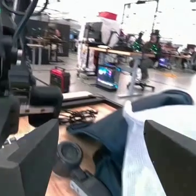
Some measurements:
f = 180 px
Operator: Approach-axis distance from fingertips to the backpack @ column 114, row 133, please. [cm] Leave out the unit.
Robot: 19.8
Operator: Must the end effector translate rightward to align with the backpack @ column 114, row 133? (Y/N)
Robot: Y.
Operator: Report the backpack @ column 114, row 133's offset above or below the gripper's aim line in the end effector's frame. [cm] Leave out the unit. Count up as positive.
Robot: -12.8
